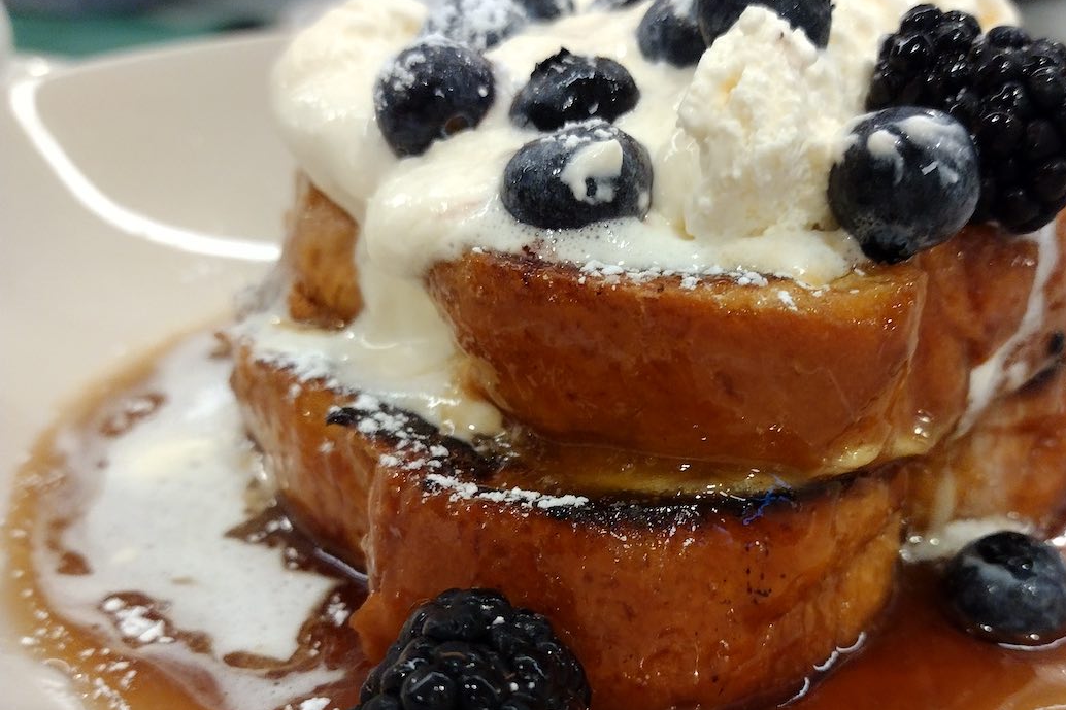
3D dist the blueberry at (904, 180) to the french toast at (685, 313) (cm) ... 2.6
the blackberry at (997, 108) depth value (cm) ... 16.6
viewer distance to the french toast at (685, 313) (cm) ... 16.2
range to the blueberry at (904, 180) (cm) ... 15.9
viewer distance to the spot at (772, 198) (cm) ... 16.4
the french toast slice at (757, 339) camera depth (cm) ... 16.1
